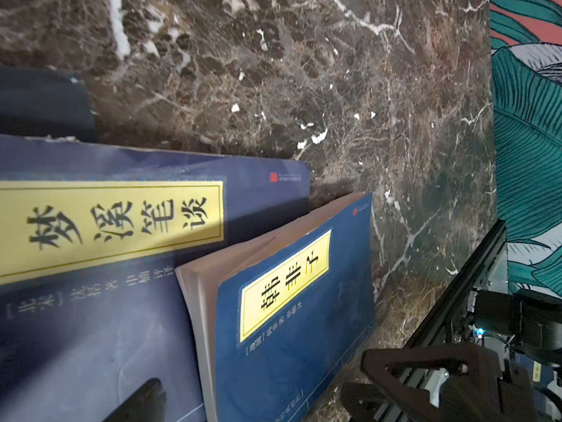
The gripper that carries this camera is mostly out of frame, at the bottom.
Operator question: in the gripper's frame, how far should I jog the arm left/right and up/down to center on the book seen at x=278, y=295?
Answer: 1.1 centimetres left, 2.4 centimetres down
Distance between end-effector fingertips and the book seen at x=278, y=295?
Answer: 7.9 centimetres
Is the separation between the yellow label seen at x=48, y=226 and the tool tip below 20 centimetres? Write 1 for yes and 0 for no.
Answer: 1
